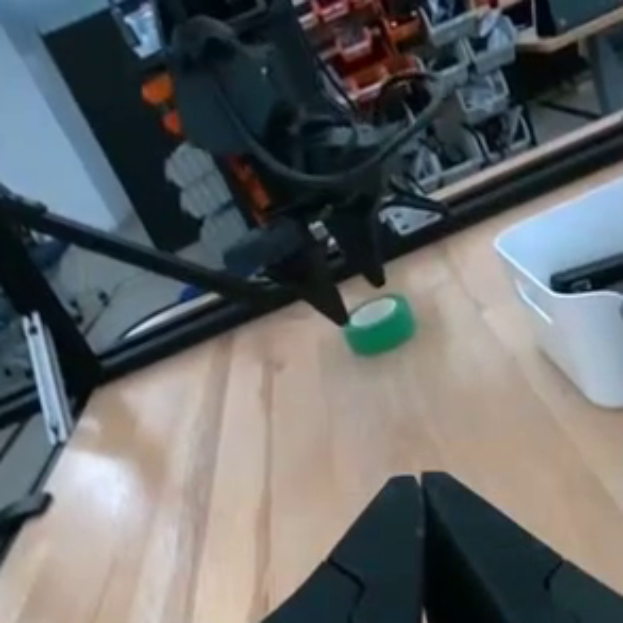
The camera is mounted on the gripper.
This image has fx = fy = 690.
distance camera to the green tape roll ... 57.1 cm
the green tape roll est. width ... 5.9 cm
